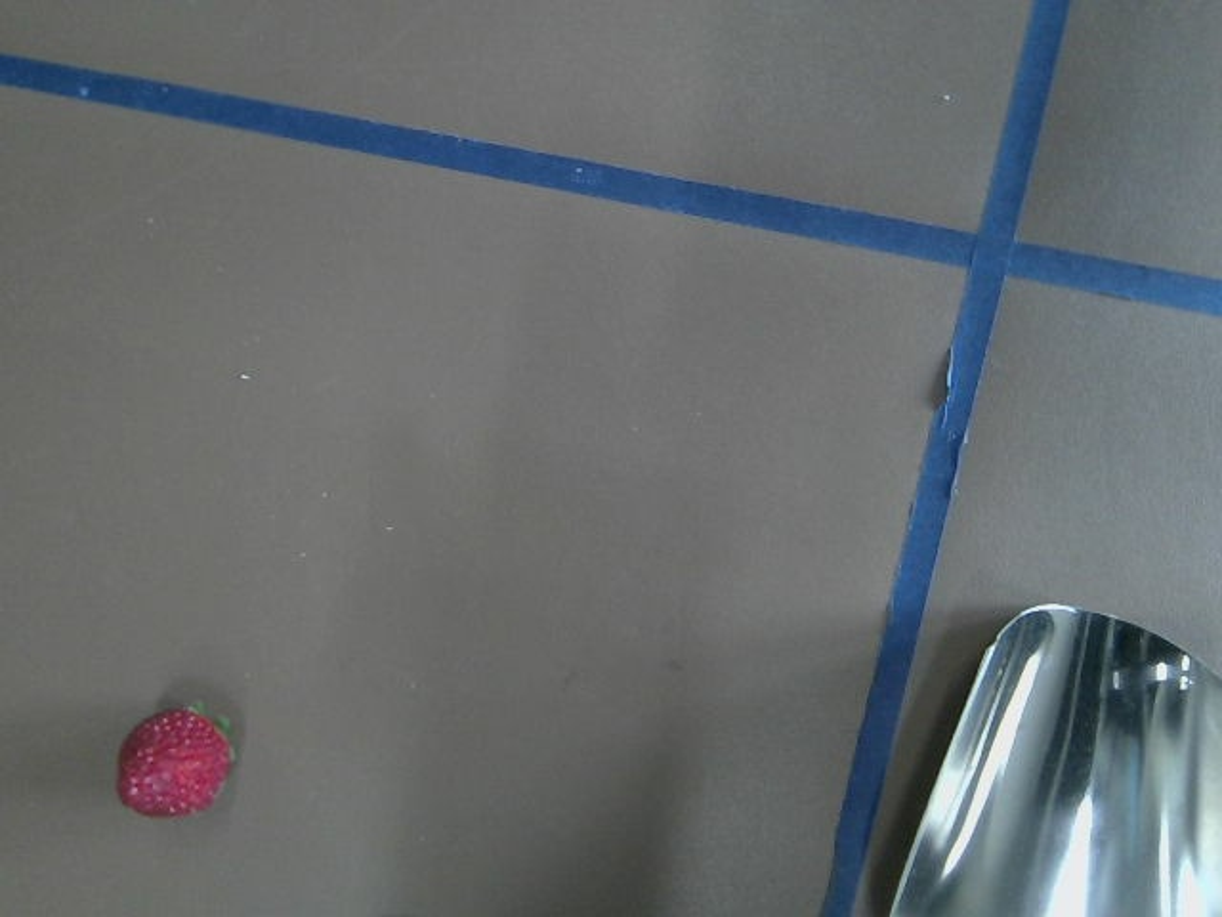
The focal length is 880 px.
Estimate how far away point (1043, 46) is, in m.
0.249
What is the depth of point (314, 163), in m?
0.274
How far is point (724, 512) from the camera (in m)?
0.262
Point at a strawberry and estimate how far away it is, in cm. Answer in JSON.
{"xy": [176, 759], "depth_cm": 25.8}
